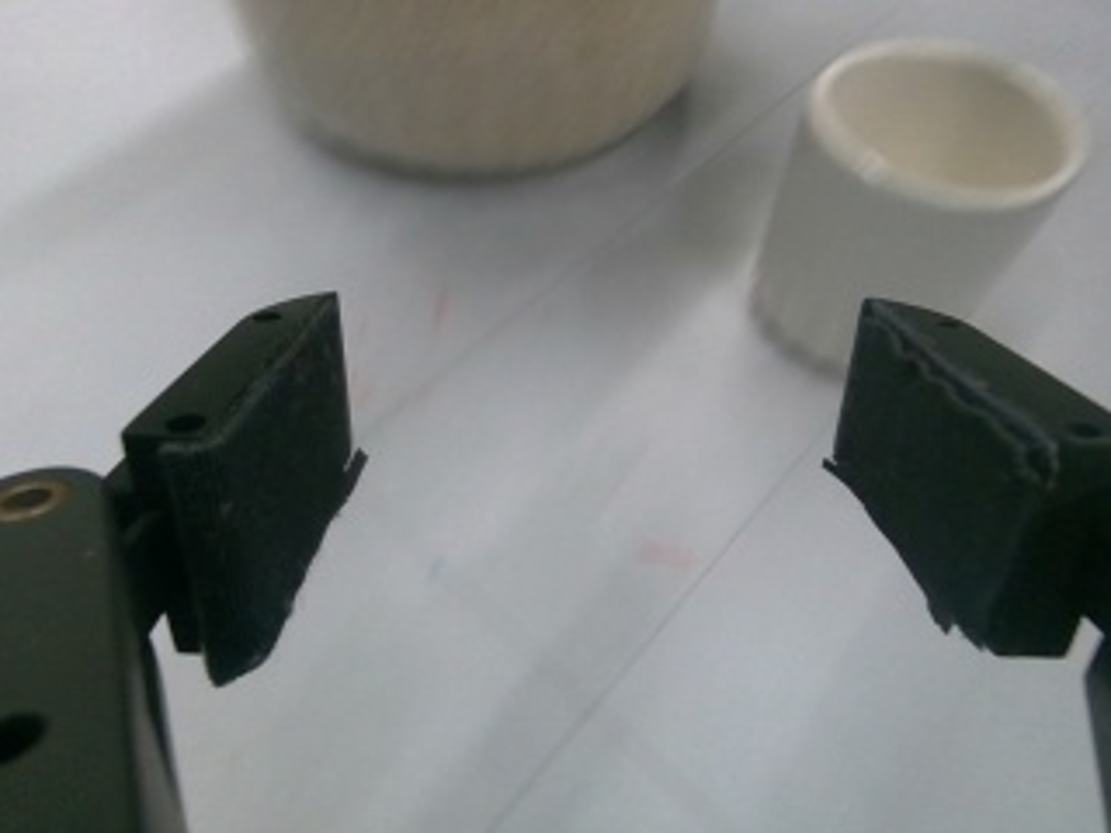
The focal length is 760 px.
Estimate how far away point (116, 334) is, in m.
0.229
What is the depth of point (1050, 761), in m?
0.164
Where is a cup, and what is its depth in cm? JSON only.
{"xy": [918, 192], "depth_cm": 16.5}
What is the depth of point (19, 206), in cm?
26.0
